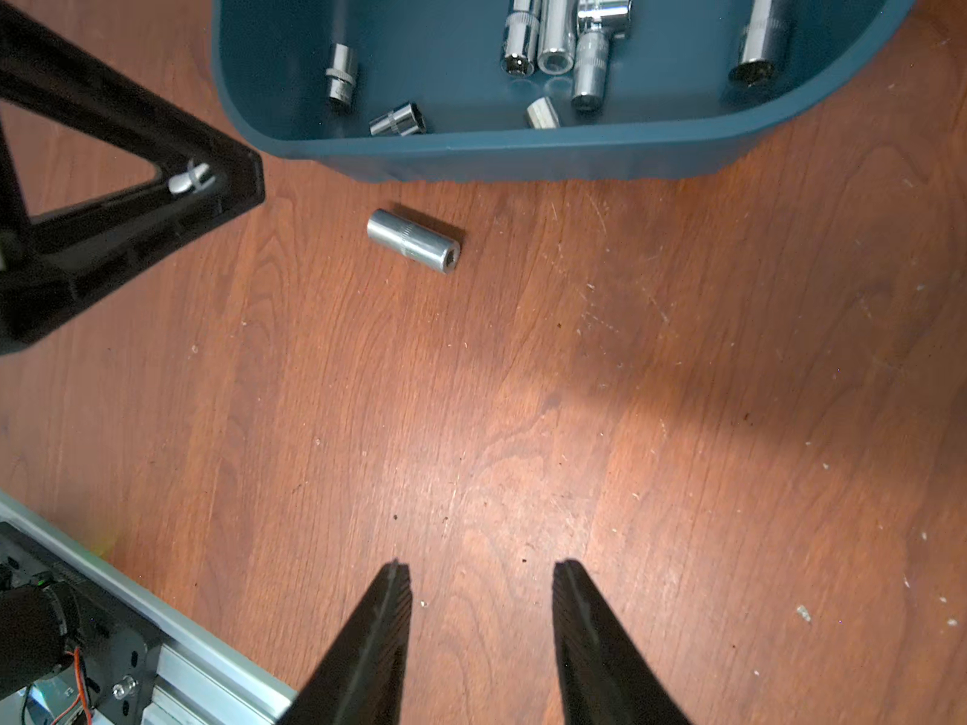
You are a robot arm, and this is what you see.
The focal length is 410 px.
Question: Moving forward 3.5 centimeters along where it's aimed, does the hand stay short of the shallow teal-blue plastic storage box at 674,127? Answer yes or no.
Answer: Yes.

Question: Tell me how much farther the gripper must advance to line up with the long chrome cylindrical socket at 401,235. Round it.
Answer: 14 centimeters.

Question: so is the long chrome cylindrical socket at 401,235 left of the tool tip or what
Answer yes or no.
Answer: Yes.

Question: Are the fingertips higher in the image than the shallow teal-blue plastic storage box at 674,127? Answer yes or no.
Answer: No.

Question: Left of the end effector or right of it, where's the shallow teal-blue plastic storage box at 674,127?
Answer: Right.

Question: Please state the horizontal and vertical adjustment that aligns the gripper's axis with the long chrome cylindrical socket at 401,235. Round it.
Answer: 5 centimeters to the left, then 5 centimeters up.

